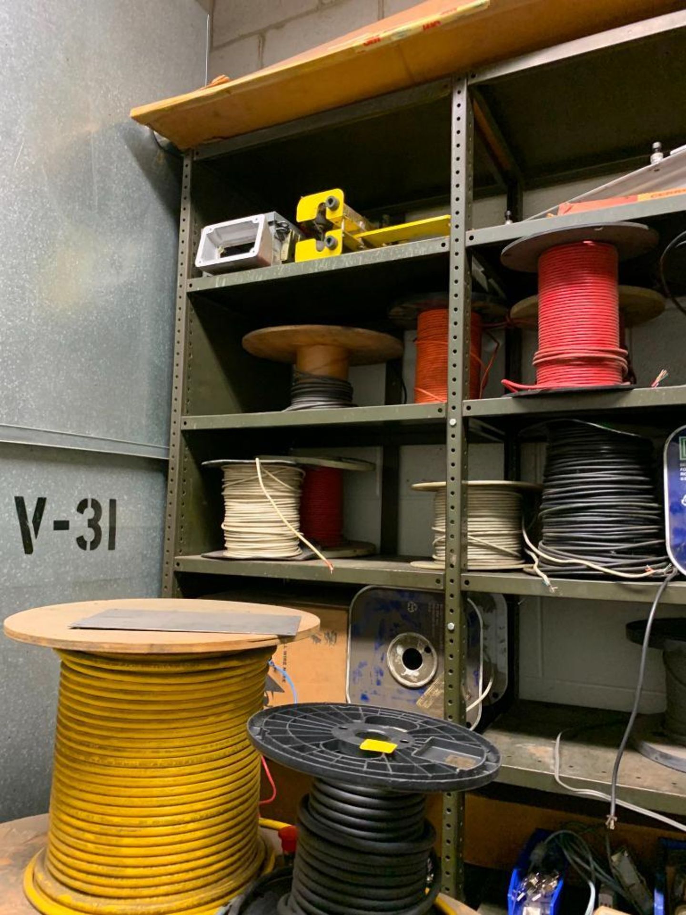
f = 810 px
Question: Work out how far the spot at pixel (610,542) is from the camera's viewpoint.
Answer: 162.1 centimeters

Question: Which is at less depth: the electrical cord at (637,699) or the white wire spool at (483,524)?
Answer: the electrical cord

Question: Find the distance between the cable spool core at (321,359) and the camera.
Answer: 211.8 centimeters

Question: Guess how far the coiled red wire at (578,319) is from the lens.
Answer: 162.7 centimeters

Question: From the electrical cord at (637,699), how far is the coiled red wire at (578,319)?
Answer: 74.4 centimeters

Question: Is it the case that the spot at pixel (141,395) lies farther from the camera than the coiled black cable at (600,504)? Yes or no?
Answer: yes

